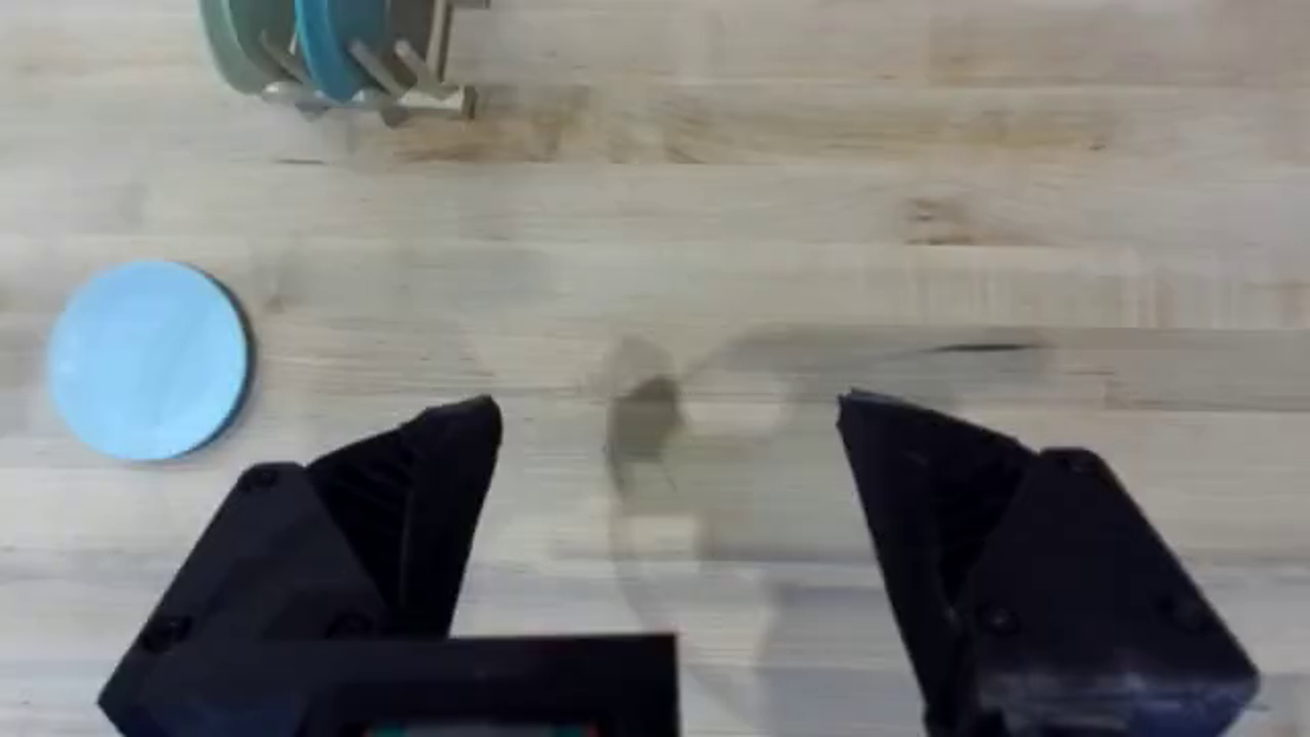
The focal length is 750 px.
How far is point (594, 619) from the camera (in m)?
0.419
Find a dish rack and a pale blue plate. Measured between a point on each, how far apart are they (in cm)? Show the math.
Dish rack: at (389, 74), depth: about 40.0 cm
Pale blue plate: at (150, 359), depth: about 43.1 cm
Gap in the image plane: about 21.4 cm
Depth gap = 43.1 - 40.0 = 3.1 cm
Total distance = sqrt(gap in the image plane^2 + depth gap^2) = sqrt(21.4^2 + 3.1^2) = 21.6 cm
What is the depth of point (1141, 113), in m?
0.421
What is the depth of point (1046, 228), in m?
0.419
